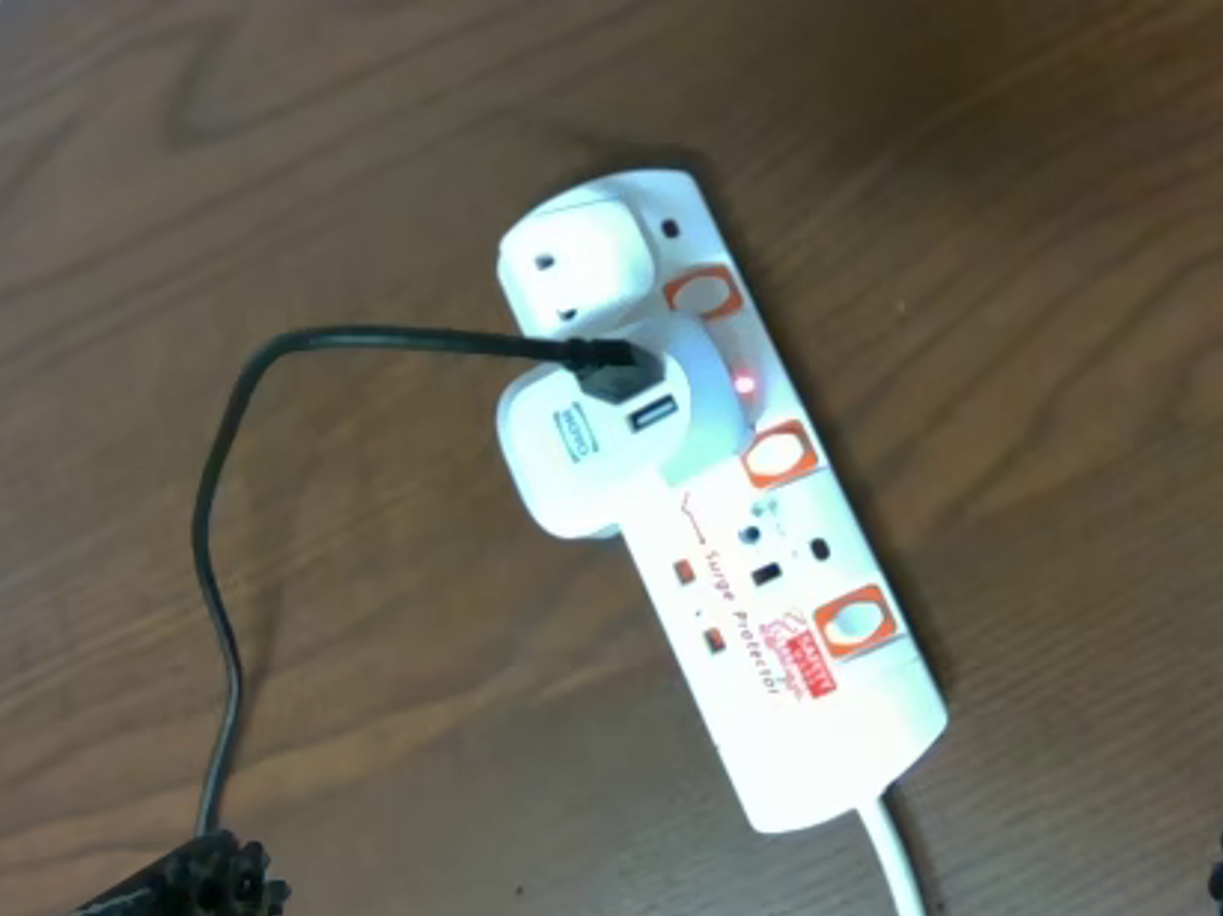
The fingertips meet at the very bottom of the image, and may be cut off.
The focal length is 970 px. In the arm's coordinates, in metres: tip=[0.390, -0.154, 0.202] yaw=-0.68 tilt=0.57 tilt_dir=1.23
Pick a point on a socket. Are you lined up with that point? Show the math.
Socket: pixel (760, 566)
Where the gripper would land: (844, 718)
Gap right in the picture ≈ -0.025 m
Gap up in the picture ≈ 0.043 m
Picture right, in the arm's axes = (cos(yaw), sin(yaw)) = (cos(-0.68), sin(-0.68)) = (0.778, -0.629)
Picture up, in the arm's axes = (-sin(yaw), cos(yaw)) = (0.629, 0.778)
Move = gap right × picture right + gap up × picture up = -0.025 × (0.778, -0.629) + 0.043 × (0.629, 0.778) = (0.008, 0.049) m
New position = tip + move = (0.390, -0.154) + (0.008, 0.049) = (0.398, -0.105) m
Distance to move = √(0.008² + 0.049²) = 0.050 m
Lined up (within 0.02 m)? 0.050 ≥ 0.02, so no
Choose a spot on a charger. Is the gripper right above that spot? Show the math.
Charger: pixel (212, 596)
Where the gripper would land: (844, 718)
Gap right in the picture ≈ -0.227 m
Gap up in the picture ≈ 0.035 m
Picture right, in the arm's axes = (cos(yaw), sin(yaw)) = (cos(-0.68), sin(-0.68)) = (0.778, -0.629)
Picture up, in the arm's axes = (-sin(yaw), cos(yaw)) = (0.629, 0.778)
Move = gap right × picture right + gap up × picture up = -0.227 × (0.778, -0.629) + 0.035 × (0.629, 0.778) = (-0.155, 0.170) m
New position = tip + move = (0.390, -0.154) + (-0.155, 0.170) = (0.235, 0.016) m
Distance to move = √((-0.155)² + 0.170²) = 0.230 m
Lined up (within 0.02 m)? 0.230 ≥ 0.02, so no
